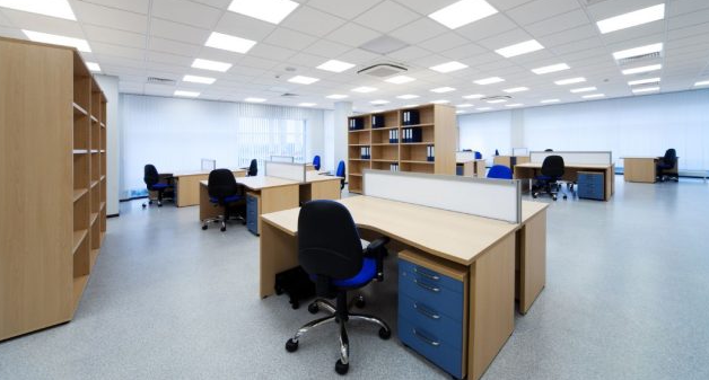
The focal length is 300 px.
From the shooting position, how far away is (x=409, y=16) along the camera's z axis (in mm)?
3645

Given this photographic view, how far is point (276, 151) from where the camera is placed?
427 inches

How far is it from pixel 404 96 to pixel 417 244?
8182 millimetres

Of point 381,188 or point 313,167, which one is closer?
point 381,188

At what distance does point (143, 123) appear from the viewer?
26.3 ft

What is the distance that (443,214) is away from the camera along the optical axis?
7.72ft

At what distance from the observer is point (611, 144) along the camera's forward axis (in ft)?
37.1

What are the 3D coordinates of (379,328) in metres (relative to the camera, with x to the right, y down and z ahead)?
(0.17, 0.95, 2.07)

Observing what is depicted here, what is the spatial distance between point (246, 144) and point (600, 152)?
9.96 m

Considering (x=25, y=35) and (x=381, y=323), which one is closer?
(x=381, y=323)

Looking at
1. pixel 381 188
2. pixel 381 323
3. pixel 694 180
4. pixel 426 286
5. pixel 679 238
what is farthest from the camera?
pixel 694 180

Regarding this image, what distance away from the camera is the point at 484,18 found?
3768 millimetres

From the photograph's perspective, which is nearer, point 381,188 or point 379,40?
point 381,188

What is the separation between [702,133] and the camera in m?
9.75

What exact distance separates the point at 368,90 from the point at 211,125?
16.1 feet

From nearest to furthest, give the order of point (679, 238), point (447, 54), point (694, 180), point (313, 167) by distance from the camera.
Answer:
point (679, 238) < point (447, 54) < point (313, 167) < point (694, 180)

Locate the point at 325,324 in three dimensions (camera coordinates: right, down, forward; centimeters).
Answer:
(-21, 97, 219)

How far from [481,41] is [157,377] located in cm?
525

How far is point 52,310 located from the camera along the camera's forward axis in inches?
83.6

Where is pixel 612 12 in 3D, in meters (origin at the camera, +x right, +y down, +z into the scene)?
(3.15, -2.17, 3.71)

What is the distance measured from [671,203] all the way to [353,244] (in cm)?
786

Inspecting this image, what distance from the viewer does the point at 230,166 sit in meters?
9.73

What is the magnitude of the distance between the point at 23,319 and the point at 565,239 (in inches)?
212
